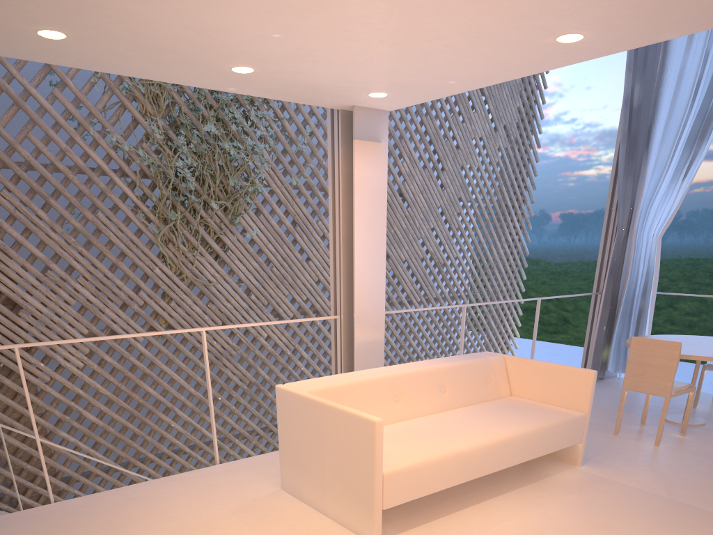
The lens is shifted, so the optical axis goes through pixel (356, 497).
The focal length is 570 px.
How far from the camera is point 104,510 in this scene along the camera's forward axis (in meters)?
1.75

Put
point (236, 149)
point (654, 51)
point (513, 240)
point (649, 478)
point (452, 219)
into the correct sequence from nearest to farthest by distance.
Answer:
point (649, 478), point (654, 51), point (236, 149), point (452, 219), point (513, 240)

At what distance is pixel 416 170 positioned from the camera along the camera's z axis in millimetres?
4256

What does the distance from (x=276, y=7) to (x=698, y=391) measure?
2.52 meters

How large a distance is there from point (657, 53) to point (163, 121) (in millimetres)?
2455

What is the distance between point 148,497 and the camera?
184cm

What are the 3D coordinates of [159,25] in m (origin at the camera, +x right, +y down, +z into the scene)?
(-0.41, -0.99, 1.20)

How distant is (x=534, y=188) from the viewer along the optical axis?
5345 millimetres

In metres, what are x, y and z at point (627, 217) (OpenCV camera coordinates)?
(1.43, -1.48, 3.03)

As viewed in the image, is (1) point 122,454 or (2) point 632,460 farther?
(1) point 122,454

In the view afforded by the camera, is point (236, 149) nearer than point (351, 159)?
No

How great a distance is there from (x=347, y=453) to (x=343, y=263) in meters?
0.98

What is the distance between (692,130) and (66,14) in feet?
9.24

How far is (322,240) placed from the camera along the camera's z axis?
3925 mm

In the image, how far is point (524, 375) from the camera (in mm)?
2171

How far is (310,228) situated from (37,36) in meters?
2.64

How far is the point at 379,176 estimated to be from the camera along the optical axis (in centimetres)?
204

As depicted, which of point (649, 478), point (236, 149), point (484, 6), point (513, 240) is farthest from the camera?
point (513, 240)

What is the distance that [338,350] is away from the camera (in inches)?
90.9

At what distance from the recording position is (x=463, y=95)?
4375mm

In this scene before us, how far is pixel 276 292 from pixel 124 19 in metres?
2.58

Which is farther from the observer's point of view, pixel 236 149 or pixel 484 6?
pixel 236 149

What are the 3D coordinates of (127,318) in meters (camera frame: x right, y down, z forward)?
(-1.24, -0.98, 3.12)
